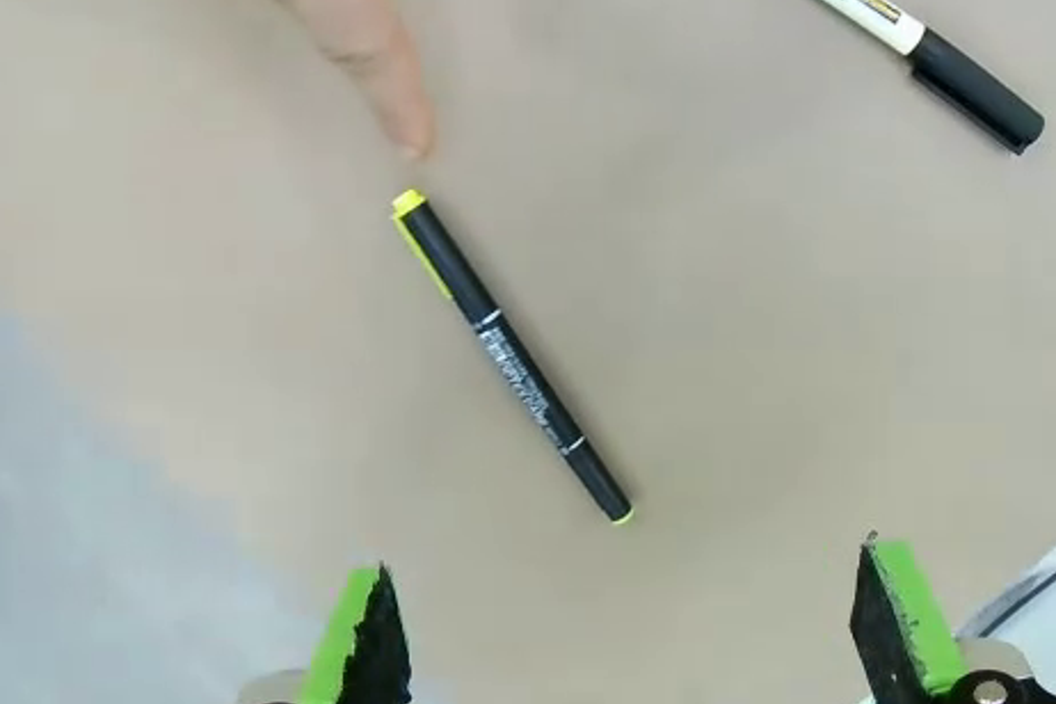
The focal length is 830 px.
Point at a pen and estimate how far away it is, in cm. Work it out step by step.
Location: (515, 360)
Edges: (401, 196), (620, 523)
Size in pixels = sqrt((620 - 401)**2 + (523 - 196)**2) = 394 px
True size ~ 13.3 cm
Distance = focal length * true size / size in pixels = 830 * 13.3 / 394 = 28.0 cm
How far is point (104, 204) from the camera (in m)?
0.27
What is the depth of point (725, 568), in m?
0.29
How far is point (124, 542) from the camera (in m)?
1.40
